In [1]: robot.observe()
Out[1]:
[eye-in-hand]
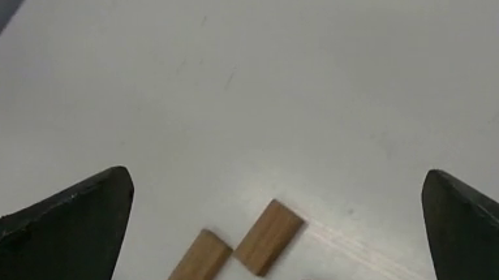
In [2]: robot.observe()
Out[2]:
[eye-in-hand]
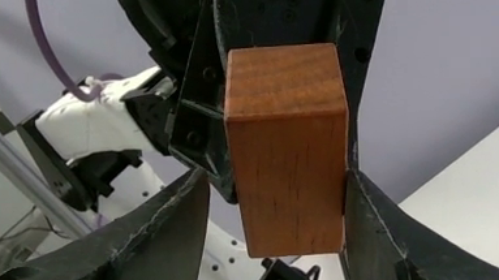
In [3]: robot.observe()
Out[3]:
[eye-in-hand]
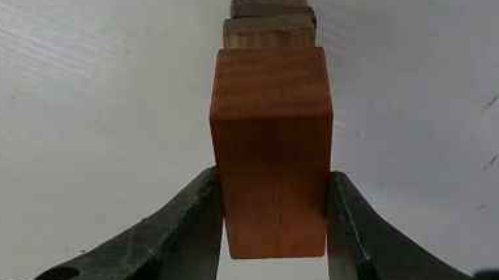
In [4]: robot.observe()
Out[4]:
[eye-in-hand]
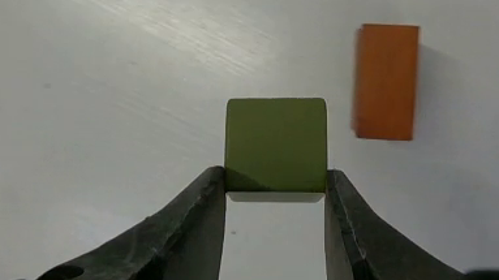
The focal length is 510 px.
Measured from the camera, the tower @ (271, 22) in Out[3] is 16.7 cm away.
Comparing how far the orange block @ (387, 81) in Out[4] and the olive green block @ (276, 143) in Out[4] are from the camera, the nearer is the olive green block.
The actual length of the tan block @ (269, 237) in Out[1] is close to 6.0 cm.
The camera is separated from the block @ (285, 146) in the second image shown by 13.1 cm.
